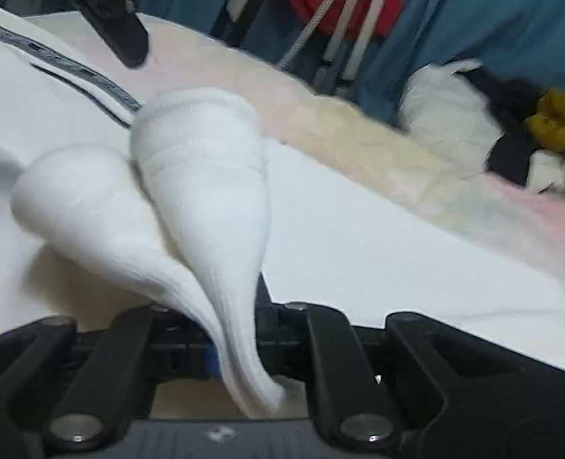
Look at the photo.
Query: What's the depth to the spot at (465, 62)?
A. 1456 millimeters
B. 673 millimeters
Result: A
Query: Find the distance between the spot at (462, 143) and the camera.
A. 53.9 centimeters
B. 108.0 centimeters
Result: B
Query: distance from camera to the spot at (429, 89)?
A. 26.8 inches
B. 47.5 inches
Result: B
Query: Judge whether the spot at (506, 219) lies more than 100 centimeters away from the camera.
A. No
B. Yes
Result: A
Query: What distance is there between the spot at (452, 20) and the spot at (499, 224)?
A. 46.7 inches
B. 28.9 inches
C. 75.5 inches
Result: A
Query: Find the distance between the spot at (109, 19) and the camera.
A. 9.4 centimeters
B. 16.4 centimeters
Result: B
